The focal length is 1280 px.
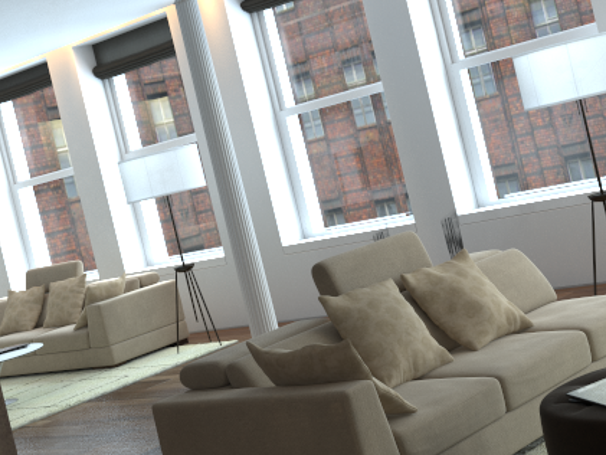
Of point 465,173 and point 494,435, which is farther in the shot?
point 465,173

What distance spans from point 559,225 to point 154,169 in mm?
3215

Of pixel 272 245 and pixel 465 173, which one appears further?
pixel 272 245

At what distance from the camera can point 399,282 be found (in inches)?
241

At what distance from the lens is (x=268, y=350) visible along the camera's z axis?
489cm

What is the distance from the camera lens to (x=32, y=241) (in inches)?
548

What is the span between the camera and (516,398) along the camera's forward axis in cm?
540

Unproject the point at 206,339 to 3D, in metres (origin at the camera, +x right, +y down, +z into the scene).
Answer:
(-0.87, 1.01, 11.56)

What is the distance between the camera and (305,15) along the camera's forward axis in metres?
11.2

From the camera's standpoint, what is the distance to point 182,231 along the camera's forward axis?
12.5 meters

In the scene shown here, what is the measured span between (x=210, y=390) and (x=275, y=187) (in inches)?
248

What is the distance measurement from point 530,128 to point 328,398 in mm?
5931

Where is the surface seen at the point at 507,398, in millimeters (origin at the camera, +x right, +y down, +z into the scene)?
(822, 694, 5366)

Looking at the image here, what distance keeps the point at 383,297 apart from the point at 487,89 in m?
4.92

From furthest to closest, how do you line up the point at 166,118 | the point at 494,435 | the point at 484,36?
the point at 166,118 → the point at 484,36 → the point at 494,435

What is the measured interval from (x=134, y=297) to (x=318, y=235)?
5.72ft

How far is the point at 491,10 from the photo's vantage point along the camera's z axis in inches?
401

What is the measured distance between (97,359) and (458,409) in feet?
20.8

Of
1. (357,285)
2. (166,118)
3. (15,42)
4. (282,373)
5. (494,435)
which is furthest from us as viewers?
(166,118)

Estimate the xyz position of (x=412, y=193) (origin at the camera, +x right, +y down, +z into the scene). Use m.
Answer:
(0.87, -0.27, 10.48)

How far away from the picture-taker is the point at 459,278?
6.14m

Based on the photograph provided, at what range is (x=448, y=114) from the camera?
34.1ft

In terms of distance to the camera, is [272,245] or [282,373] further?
[272,245]
